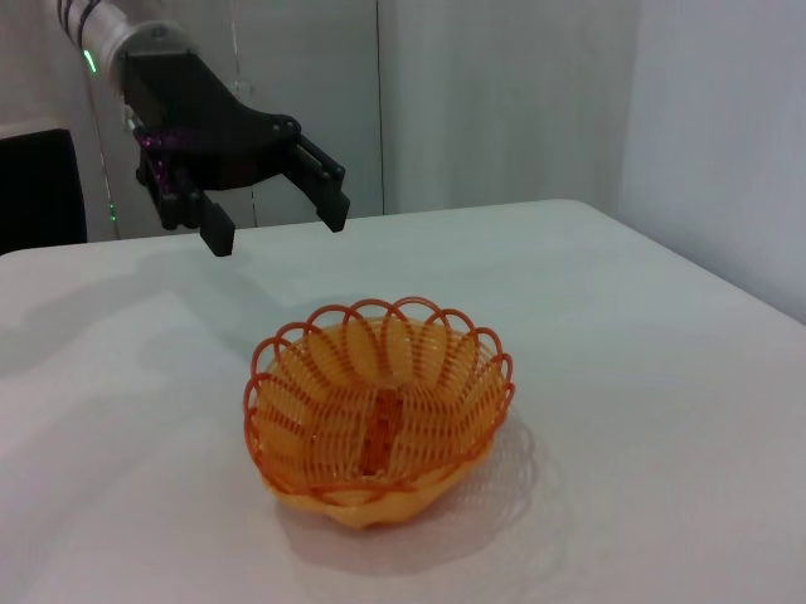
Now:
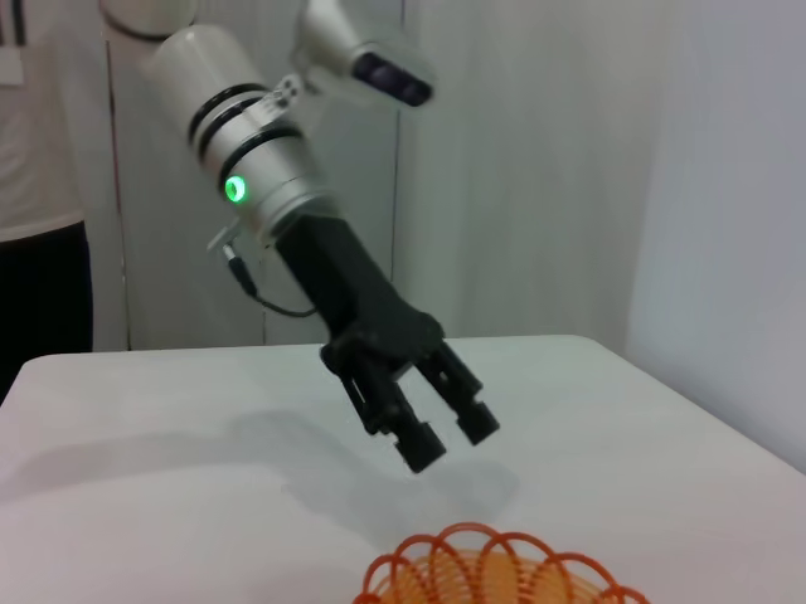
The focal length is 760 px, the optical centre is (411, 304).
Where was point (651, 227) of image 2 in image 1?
[646, 78]
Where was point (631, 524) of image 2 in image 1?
[622, 382]
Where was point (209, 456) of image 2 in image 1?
[189, 340]
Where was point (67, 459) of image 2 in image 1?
[41, 351]
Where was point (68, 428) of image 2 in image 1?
[42, 320]
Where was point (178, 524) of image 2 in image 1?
[158, 407]
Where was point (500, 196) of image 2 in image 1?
[487, 59]
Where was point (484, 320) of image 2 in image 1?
[476, 194]
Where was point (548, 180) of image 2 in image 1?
[536, 36]
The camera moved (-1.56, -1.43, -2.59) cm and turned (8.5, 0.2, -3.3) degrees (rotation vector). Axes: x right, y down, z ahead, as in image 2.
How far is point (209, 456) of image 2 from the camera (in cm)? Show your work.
Same point in image 1: (189, 340)
Lens distortion: small
Corrected for the turn = (189, 340) rotated by (-8.5, -0.2, 3.3) degrees = (177, 441)
Parallax in x = 177 − 209 = -32 px
Pixels from centre = 177 − 411 = -234 px
Depth = (focal length × move right − pixels from centre × move ahead) / parallax = (760 × (-1.56) − (-234) × (-2.59)) / (-32) = (-1185.6 − 606.06) / (-32) = -1791.66 / (-32) = 56.0 cm
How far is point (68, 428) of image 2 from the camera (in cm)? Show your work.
Same point in image 1: (42, 320)
Lens distortion: small
Corrected for the turn = (42, 320) rotated by (-8.5, -0.2, 3.3) degrees = (31, 412)
Parallax in x = 31 − 68 = -37 px
Pixels from centre = 31 − 411 = -380 px
Depth = (focal length × move right − pixels from centre × move ahead) / parallax = (760 × (-1.56) − (-380) × (-2.59)) / (-37) = (-1185.6 − 984.2) / (-37) = -2169.8 / (-37) = 58.6 cm
